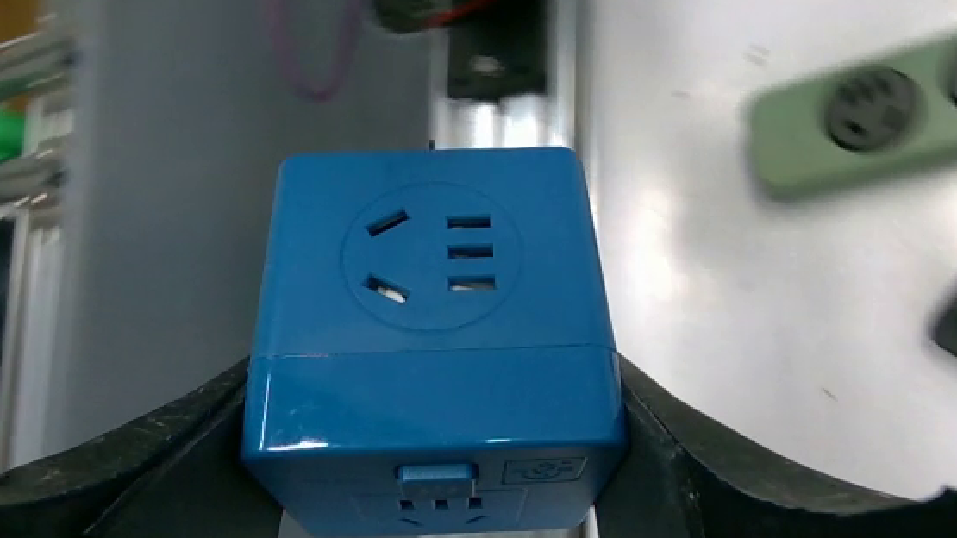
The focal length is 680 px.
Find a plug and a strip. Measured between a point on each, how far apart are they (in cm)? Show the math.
Plug: at (430, 349), depth ≈ 10.7 cm
Strip: at (883, 116), depth ≈ 27.6 cm
Difference across the image ≈ 19.3 cm
Depth difference = 27.6 - 10.7 = 16.9 cm
Straight-line distance = √(difference across the image² + depth difference²) = √(19.3² + 16.9²) = 25.7 cm
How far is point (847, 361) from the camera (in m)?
0.298
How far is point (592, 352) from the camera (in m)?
0.107
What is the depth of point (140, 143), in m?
0.586
